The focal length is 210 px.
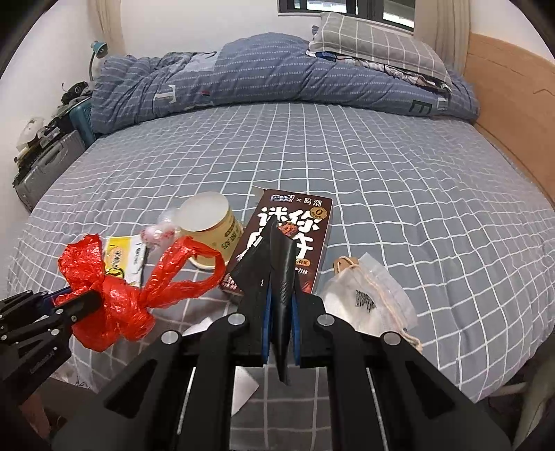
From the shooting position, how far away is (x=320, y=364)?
0.062 meters

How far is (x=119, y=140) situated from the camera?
2.203 feet

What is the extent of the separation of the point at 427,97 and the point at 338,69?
41.3cm

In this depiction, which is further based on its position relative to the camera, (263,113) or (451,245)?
(263,113)

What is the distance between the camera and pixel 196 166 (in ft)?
1.445

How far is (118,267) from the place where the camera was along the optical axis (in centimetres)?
25.0

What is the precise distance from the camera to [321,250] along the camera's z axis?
0.711ft

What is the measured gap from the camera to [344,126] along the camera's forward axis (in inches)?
23.05

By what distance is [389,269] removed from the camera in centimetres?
24.7

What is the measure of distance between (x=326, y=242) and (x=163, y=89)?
0.942 m

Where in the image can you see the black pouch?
(274, 264)

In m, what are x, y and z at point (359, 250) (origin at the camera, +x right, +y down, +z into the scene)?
(0.101, 0.033, 0.269)

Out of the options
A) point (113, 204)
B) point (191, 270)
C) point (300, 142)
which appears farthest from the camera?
point (300, 142)

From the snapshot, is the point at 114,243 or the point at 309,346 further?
the point at 114,243

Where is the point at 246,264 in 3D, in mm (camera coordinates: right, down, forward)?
(-25, 27, 149)

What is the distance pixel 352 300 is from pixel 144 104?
1.070 m

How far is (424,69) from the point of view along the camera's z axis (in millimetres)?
576

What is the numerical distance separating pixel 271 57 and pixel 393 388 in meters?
0.907
